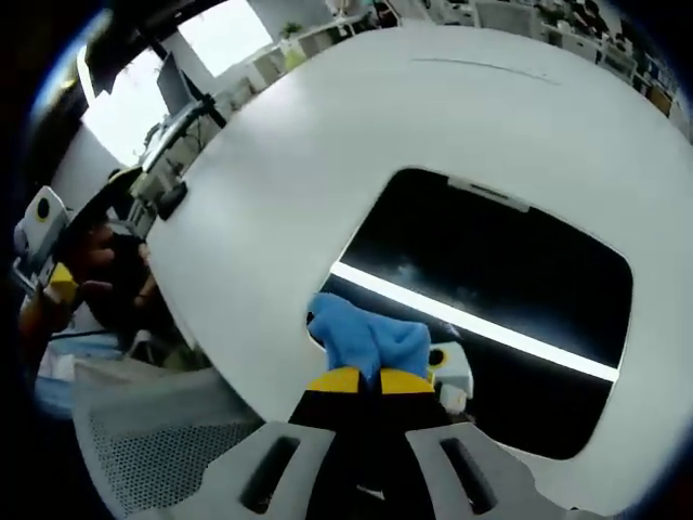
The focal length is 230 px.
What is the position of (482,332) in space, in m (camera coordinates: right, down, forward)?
(0.076, 0.040, 0.119)

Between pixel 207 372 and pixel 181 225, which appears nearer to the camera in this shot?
pixel 207 372

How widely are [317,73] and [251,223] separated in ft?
1.63

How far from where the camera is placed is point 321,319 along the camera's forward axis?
0.394 ft

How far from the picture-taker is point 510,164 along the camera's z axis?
0.16m

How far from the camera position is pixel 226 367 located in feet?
0.56

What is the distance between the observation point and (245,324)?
7.16 inches

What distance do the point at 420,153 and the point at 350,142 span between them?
0.09 meters

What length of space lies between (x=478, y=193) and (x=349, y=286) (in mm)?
125

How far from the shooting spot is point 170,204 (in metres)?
0.35

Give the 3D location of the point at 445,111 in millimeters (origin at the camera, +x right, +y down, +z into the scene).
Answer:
(107, -187, 215)

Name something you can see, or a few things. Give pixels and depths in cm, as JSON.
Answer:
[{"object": "white round table", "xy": [325, 141], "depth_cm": 25.3}]

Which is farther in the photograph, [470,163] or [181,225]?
[181,225]

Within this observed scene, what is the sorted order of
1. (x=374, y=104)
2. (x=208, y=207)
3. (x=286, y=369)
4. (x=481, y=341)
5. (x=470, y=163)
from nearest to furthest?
(x=481, y=341)
(x=286, y=369)
(x=470, y=163)
(x=374, y=104)
(x=208, y=207)

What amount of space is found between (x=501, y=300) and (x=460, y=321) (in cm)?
3.1

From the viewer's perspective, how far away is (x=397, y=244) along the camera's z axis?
0.527 feet

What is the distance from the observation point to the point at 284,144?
285 mm

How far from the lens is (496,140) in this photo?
177 millimetres
